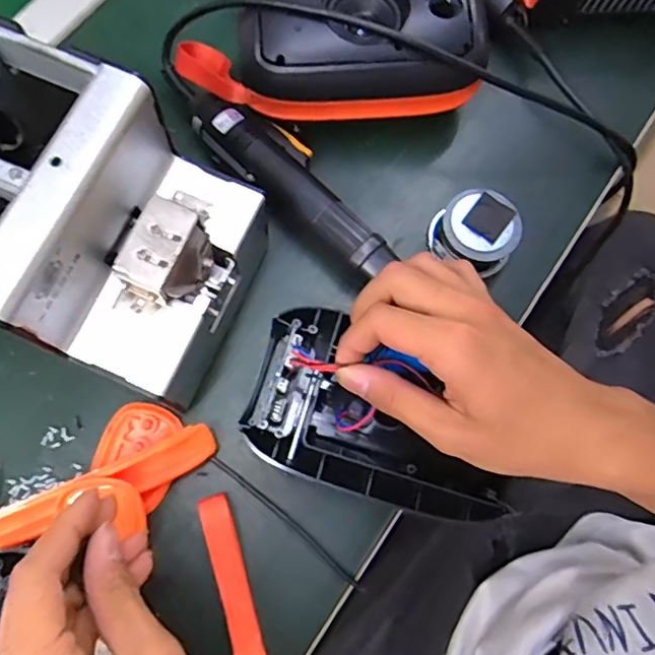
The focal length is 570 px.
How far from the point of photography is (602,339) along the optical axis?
590 mm

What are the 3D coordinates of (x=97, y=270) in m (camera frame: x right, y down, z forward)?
(-0.118, -0.030, 0.287)

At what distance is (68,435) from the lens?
346 mm

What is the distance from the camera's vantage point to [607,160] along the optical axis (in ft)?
1.385

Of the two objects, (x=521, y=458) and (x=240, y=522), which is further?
(x=240, y=522)

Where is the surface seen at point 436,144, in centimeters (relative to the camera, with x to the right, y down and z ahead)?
(7.9, -13.4, 41.4)

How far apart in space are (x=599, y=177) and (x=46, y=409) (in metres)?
0.421

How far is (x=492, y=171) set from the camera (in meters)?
0.432

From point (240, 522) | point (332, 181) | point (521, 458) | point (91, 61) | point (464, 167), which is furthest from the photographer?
point (464, 167)

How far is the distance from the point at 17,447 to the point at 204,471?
116 mm

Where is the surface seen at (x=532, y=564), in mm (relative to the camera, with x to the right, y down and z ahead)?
(176, 203, 506)

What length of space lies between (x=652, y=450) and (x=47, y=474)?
1.088 feet

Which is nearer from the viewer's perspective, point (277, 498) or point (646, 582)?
point (277, 498)

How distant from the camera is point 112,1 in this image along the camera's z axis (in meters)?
0.429

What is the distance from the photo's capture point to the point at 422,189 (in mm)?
403

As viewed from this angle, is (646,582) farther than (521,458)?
Yes

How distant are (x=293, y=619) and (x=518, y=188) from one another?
0.338 m

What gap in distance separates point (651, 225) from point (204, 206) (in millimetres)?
522

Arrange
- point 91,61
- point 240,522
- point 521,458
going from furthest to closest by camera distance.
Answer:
point 240,522 → point 521,458 → point 91,61

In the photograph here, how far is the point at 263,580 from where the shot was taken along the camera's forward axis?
1.099ft

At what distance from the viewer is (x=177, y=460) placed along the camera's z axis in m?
0.330

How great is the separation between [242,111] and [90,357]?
198mm

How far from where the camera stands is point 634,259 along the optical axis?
0.592 metres
